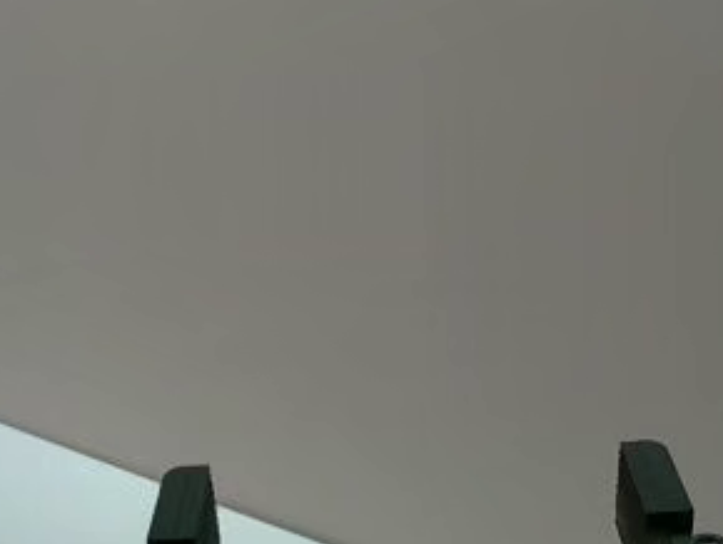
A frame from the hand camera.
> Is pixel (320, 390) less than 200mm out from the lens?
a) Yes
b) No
b) No
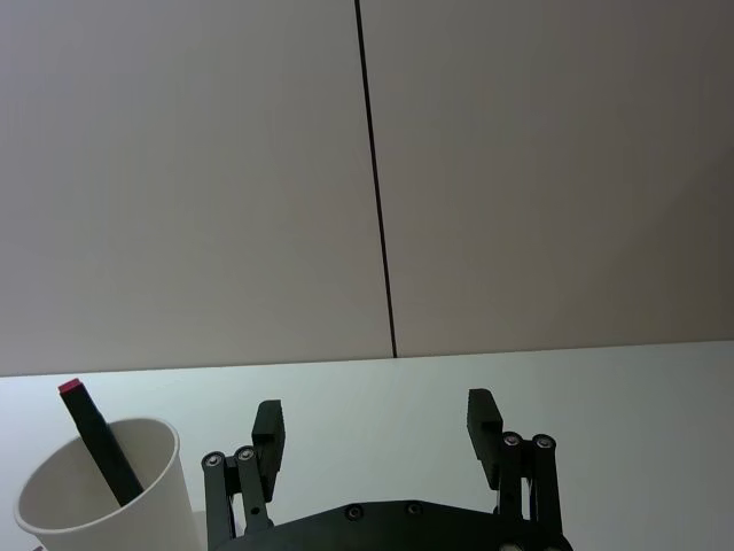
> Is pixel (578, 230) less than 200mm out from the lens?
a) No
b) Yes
a) No
